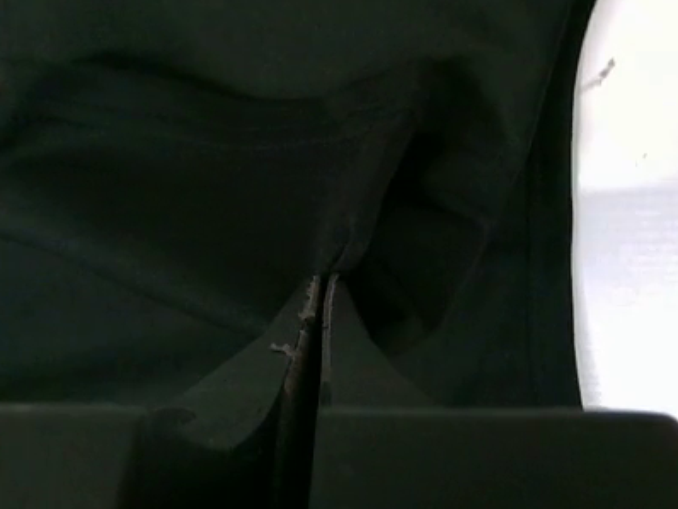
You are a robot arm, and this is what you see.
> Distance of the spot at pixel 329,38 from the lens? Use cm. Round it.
roughly 21 centimeters
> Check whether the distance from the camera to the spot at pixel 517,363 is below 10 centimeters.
nope
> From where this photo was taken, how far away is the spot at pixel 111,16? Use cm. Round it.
roughly 23 centimeters
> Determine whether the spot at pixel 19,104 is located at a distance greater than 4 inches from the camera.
yep
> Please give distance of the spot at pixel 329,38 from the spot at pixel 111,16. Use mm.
roughly 81 millimeters
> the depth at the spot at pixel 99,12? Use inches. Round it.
roughly 9 inches
